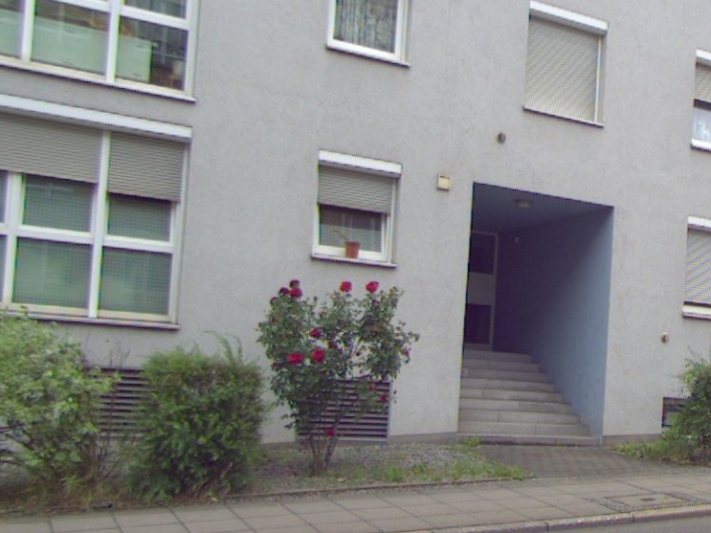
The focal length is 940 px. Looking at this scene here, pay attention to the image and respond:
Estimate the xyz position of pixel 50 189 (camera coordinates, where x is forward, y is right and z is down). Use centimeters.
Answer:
(1234, -352, -84)

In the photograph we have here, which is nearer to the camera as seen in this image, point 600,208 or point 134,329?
point 134,329

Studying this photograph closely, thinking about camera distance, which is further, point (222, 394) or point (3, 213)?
point (3, 213)

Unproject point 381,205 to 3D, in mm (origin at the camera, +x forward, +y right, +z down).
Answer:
(13492, 397, -823)

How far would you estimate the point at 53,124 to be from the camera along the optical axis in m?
12.3

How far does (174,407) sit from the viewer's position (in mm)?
9767

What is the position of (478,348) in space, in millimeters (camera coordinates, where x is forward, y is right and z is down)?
(16353, 2147, 1375)

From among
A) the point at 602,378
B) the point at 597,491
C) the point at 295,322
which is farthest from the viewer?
the point at 602,378

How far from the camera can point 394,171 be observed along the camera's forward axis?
13448 mm

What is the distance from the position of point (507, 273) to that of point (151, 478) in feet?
31.4

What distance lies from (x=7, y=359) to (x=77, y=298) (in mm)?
2923

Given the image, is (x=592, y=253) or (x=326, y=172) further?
(x=592, y=253)

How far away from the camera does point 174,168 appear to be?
12659 millimetres

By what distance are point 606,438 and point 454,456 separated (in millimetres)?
3713

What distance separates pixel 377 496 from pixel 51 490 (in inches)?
118

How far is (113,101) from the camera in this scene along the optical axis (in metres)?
12.3

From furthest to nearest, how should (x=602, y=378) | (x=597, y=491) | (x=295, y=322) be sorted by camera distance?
(x=602, y=378) → (x=295, y=322) → (x=597, y=491)

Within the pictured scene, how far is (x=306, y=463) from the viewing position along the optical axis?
437 inches

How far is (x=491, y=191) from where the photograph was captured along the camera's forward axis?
14931mm

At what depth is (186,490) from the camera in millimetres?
9640

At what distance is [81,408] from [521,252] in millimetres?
9366

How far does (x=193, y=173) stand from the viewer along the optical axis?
12594 mm

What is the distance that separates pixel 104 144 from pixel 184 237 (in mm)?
1385
